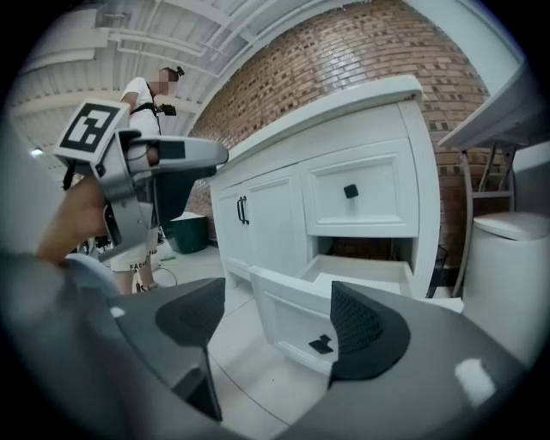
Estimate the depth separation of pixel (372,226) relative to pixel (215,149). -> Approx. 14.7cm.
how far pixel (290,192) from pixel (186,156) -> Approx. 32.2cm.
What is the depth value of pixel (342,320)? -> Approx. 6.4cm.
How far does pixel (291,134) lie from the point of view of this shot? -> Approx. 34.7cm.
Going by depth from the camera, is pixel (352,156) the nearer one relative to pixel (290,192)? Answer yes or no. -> Yes.
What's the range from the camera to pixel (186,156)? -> Approx. 10.0cm.
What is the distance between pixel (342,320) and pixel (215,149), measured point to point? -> Approx. 18.1cm.
